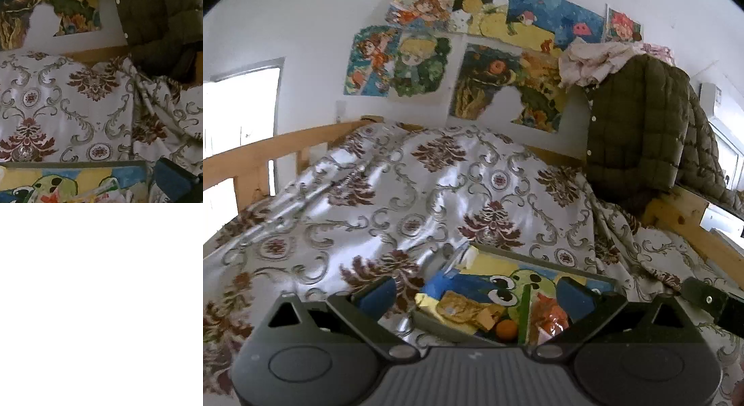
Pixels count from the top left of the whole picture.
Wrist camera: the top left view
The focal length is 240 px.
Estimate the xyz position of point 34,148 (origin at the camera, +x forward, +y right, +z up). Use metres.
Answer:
(0.629, -0.176, -0.127)

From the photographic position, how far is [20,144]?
2.078ft

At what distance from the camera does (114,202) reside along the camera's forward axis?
1.119ft

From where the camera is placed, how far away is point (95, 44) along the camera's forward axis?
1.220m

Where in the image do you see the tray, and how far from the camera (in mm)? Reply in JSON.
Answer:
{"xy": [74, 167], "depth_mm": 512}

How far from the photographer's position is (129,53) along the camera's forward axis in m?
1.069

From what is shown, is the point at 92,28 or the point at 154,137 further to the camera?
the point at 92,28

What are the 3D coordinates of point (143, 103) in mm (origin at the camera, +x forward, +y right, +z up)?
(756, 130, -7)

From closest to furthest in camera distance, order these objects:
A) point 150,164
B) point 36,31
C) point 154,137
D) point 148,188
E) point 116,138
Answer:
point 148,188
point 150,164
point 154,137
point 116,138
point 36,31

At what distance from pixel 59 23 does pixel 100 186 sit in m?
0.921

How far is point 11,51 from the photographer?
1.164 m

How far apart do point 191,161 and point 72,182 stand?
243 millimetres

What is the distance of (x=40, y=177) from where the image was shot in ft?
1.666

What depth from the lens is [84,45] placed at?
1215 millimetres

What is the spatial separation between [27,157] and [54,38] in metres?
0.739

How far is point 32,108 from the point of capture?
717mm

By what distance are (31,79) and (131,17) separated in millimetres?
437

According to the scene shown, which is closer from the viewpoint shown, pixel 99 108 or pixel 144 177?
pixel 144 177
